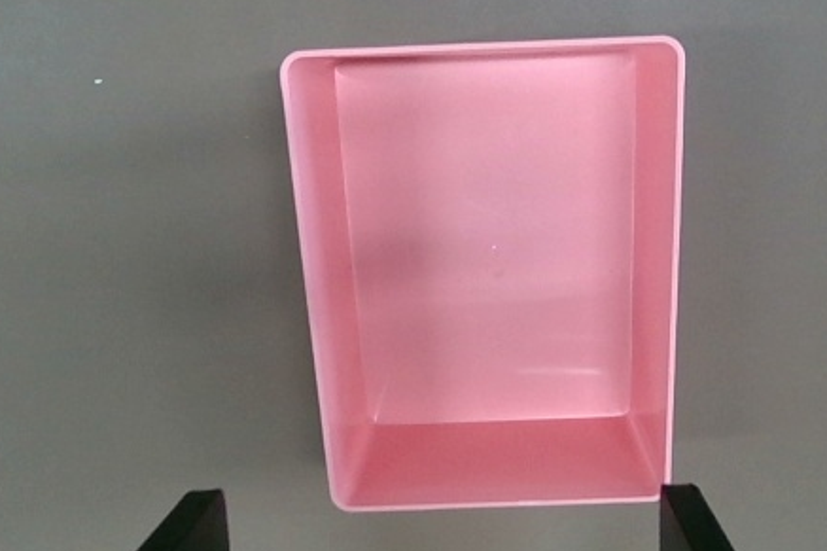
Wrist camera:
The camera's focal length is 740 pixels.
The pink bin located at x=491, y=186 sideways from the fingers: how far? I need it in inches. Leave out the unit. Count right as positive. 0.5
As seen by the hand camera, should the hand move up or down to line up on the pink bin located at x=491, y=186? up
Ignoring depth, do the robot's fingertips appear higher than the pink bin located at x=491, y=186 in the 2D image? no
